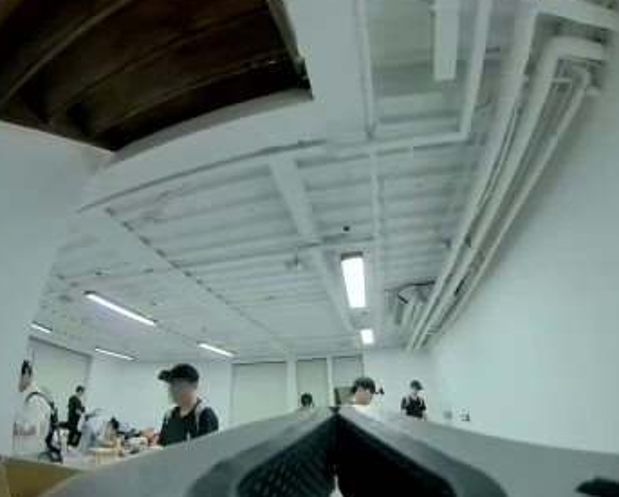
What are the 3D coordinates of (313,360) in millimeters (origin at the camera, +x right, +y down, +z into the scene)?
(50, 2063, 4761)

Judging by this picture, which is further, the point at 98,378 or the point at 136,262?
the point at 98,378

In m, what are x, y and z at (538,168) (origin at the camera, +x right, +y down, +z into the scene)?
(1.314, -0.495, 1.265)

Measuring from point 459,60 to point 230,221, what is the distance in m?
1.987

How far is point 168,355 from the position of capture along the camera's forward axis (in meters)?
5.178

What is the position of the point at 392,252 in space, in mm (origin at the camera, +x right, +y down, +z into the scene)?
(857, 30, 2737)

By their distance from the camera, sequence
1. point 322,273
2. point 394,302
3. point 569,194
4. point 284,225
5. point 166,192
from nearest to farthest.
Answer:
1. point 569,194
2. point 166,192
3. point 284,225
4. point 322,273
5. point 394,302

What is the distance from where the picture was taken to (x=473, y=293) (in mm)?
2836

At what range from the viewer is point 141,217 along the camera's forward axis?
7.291ft

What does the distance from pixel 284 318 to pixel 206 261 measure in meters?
1.903

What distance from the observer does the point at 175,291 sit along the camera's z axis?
3.333 m

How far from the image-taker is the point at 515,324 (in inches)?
75.85

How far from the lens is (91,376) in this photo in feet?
14.880

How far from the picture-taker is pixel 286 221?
2337mm

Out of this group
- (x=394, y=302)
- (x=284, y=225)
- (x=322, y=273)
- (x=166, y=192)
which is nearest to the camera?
(x=166, y=192)

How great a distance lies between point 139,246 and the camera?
8.215 feet

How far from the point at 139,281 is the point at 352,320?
3.039m

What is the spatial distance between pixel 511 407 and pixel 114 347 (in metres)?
6.097

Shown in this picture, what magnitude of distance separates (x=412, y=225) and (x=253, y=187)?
1.410 meters

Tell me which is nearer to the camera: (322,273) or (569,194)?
(569,194)

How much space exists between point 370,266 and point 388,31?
6.677 feet

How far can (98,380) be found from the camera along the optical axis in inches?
176.10
